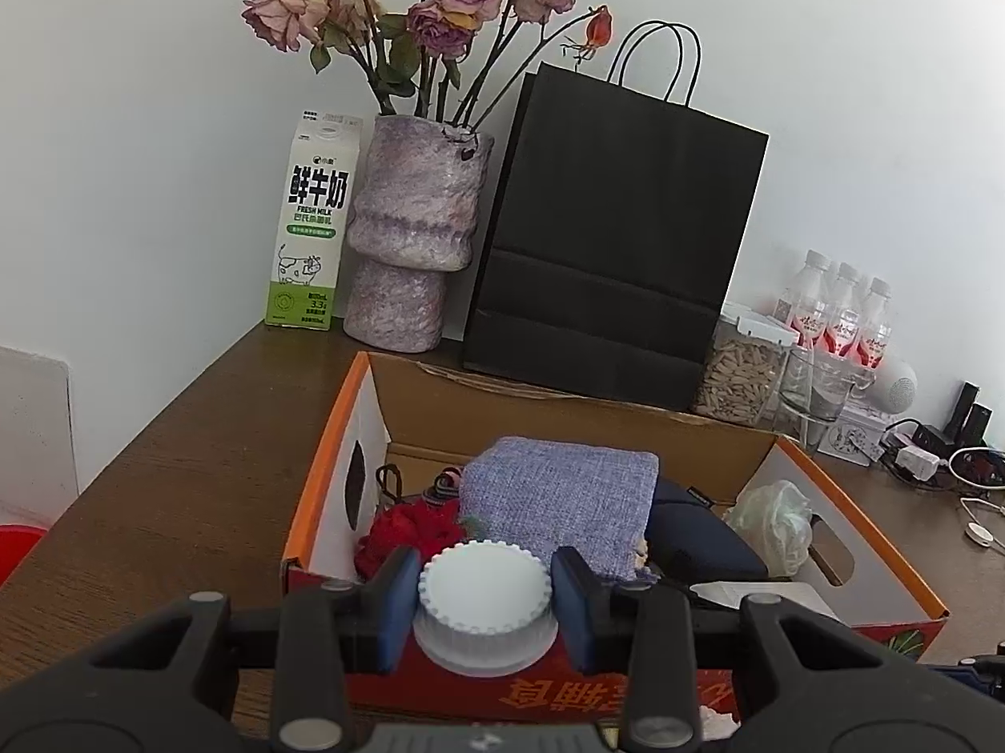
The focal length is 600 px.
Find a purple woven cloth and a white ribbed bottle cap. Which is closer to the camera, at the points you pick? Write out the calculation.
Purple woven cloth: pixel (539, 496), depth ≈ 28.3 cm
White ribbed bottle cap: pixel (485, 618), depth ≈ 12.3 cm
Depths: 12.3 < 28.3
Closer to the camera: white ribbed bottle cap
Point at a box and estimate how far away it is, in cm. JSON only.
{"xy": [325, 146], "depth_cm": 54.9}
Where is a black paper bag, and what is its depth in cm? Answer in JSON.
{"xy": [623, 192], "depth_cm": 56.3}
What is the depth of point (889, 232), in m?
0.67
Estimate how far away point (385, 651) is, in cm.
9.5
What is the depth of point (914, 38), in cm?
55.5
